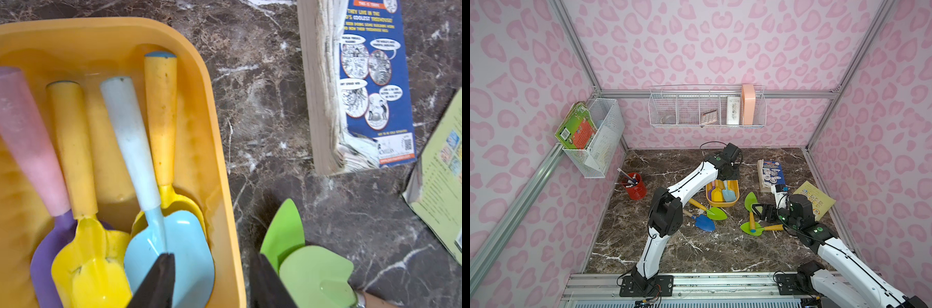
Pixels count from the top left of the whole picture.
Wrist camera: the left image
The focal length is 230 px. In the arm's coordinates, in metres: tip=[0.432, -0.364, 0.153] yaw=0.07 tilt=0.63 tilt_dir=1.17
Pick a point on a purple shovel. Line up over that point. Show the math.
Purple shovel: at (19, 129)
Where the gripper would land: (171, 206)
Offset right in the image ≈ -0.101 m
Offset up in the image ≈ 0.058 m
Image right, in the arm's axes = (cos(yaw), sin(yaw)) = (cos(0.07), sin(0.07)) = (0.998, 0.070)
Image up, in the arm's axes = (-sin(yaw), cos(yaw)) = (-0.070, 0.998)
Move = offset right × image right + offset up × image up = -0.101 × (0.998, 0.070) + 0.058 × (-0.070, 0.998) = (-0.105, 0.051) m
New position = tip + move = (0.432, -0.364) + (-0.105, 0.051) = (0.327, -0.313) m
Length of the move = √((-0.105)² + 0.051²) = 0.117 m
Lined up before the move (within 0.02 m)? 0.117 ≥ 0.02, so no
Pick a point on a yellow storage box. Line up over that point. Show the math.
Yellow storage box: at (73, 25)
Where the gripper would land: (171, 206)
Offset right in the image ≈ -0.071 m
Offset up in the image ≈ 0.120 m
Image right, in the arm's axes = (cos(yaw), sin(yaw)) = (cos(0.07), sin(0.07)) = (0.998, 0.070)
Image up, in the arm's axes = (-sin(yaw), cos(yaw)) = (-0.070, 0.998)
Move = offset right × image right + offset up × image up = -0.071 × (0.998, 0.070) + 0.120 × (-0.070, 0.998) = (-0.079, 0.115) m
New position = tip + move = (0.432, -0.364) + (-0.079, 0.115) = (0.353, -0.249) m
Length of the move = √((-0.079)² + 0.115²) = 0.140 m
Lined up before the move (within 0.02 m)? 0.140 ≥ 0.02, so no
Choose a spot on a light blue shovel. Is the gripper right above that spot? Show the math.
Light blue shovel: at (134, 143)
Where the gripper would land: (171, 206)
Offset right in the image ≈ -0.031 m
Offset up in the image ≈ 0.051 m
Image right, in the arm's axes = (cos(yaw), sin(yaw)) = (cos(0.07), sin(0.07)) = (0.998, 0.070)
Image up, in the arm's axes = (-sin(yaw), cos(yaw)) = (-0.070, 0.998)
Move = offset right × image right + offset up × image up = -0.031 × (0.998, 0.070) + 0.051 × (-0.070, 0.998) = (-0.035, 0.049) m
New position = tip + move = (0.432, -0.364) + (-0.035, 0.049) = (0.397, -0.315) m
Length of the move = √((-0.035)² + 0.049²) = 0.060 m
Lined up (within 0.02 m)? 0.060 ≥ 0.02, so no
